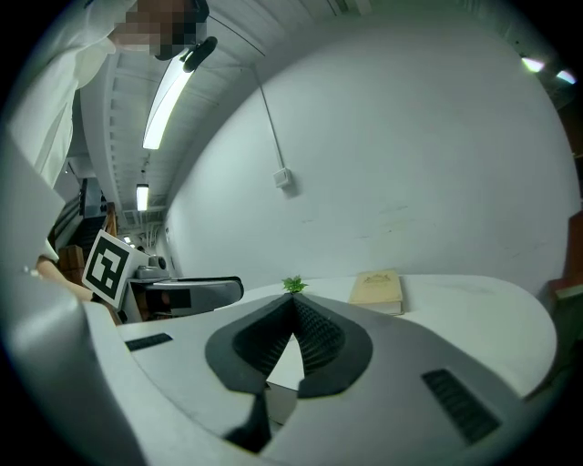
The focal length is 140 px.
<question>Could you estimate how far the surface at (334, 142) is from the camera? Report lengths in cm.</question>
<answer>60.2cm.</answer>
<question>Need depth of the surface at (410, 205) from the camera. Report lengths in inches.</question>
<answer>18.4in.</answer>
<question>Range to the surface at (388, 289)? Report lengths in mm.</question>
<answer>352mm.</answer>
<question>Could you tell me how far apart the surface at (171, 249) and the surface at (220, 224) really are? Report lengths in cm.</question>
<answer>325.1cm.</answer>
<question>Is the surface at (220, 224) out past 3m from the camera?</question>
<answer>Nope.</answer>
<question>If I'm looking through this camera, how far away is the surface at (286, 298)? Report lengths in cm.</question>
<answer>9.9cm.</answer>
